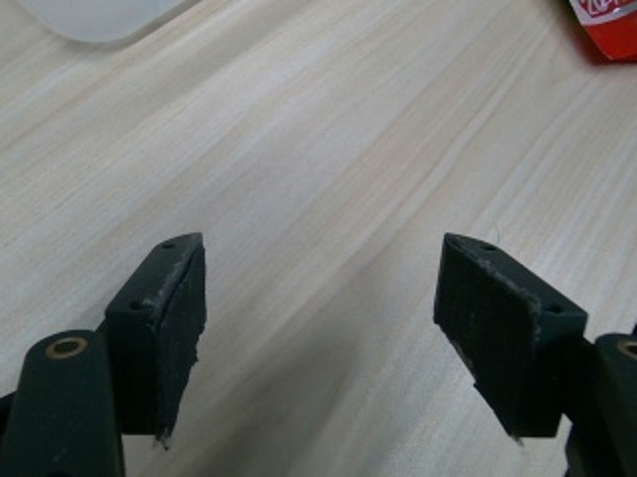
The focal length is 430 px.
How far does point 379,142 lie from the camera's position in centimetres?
16.2

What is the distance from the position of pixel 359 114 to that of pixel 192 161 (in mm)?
65

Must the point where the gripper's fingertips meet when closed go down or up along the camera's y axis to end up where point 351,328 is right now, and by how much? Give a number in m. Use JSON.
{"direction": "down", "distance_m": 0.020}

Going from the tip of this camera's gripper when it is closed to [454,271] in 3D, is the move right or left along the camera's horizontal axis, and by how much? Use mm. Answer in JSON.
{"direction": "right", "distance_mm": 28}

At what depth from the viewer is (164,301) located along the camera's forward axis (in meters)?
0.070

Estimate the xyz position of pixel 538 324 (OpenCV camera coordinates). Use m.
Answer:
(0.035, 0.014, 0.071)

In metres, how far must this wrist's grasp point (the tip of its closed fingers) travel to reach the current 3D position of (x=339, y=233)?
0.033

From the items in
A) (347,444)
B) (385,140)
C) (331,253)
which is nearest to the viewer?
(347,444)

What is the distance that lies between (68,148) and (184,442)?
0.329 feet

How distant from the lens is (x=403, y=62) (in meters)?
0.179

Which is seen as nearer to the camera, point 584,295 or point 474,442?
point 474,442

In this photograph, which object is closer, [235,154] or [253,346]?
[253,346]

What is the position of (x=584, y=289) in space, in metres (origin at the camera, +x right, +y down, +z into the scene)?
(0.091, 0.018, 0.155)

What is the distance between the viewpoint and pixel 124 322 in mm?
65

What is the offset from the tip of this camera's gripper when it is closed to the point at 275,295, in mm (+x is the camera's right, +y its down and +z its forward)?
(-14, 10, 20)

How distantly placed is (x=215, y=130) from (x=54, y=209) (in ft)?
0.194

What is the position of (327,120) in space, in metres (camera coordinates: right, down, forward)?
(0.003, -0.044, 0.161)

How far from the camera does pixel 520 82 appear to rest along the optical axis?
0.187 metres

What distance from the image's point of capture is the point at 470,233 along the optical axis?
15.5cm

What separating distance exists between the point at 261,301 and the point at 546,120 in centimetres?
13.8

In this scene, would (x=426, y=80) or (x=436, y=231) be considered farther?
(x=426, y=80)

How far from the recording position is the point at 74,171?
0.135 meters

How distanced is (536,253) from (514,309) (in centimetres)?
9.2

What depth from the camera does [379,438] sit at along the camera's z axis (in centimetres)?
12.4

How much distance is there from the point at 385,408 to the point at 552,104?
5.62 inches

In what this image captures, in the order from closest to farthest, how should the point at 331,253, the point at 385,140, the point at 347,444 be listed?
the point at 347,444
the point at 331,253
the point at 385,140

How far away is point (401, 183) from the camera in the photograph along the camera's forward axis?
157 millimetres
